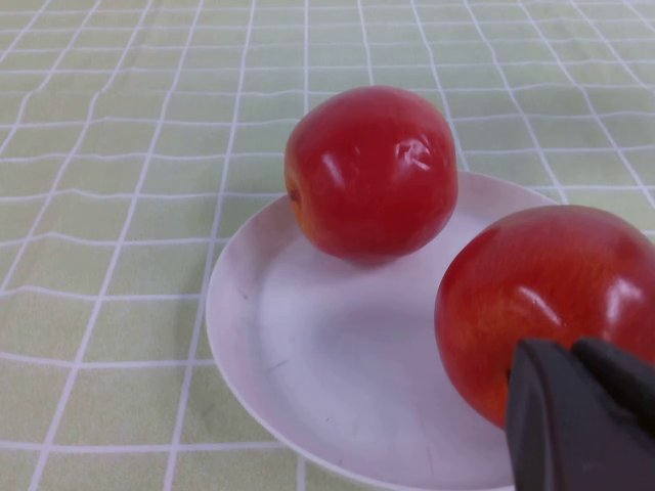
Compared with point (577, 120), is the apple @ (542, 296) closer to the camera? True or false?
True
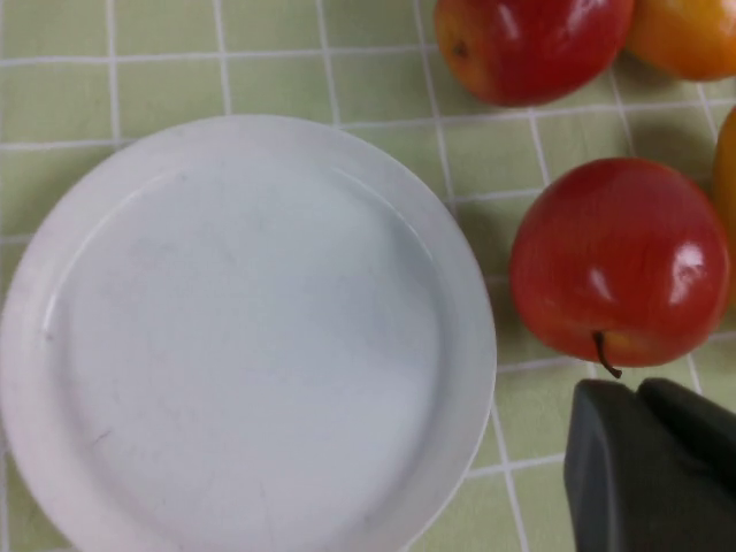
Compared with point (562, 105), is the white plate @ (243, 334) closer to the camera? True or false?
True
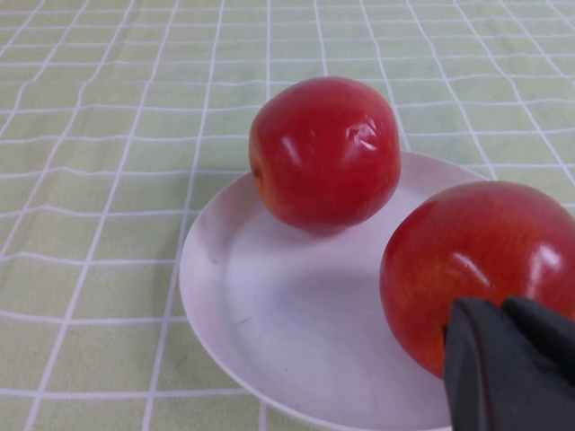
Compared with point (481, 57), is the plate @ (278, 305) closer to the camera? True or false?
True
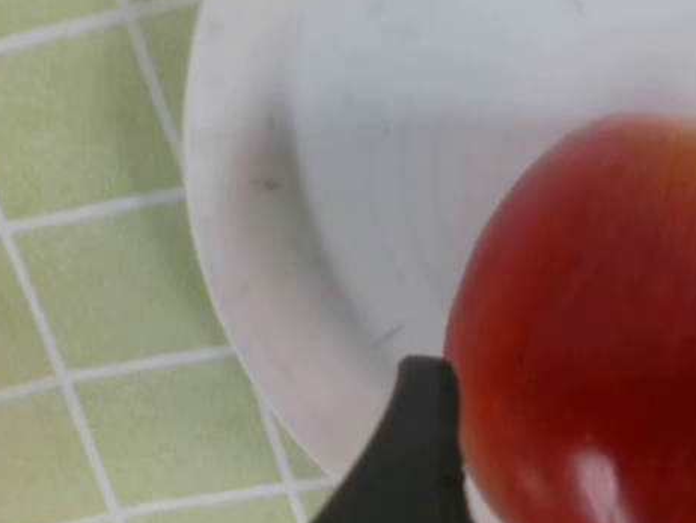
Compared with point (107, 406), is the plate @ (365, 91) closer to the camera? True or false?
True
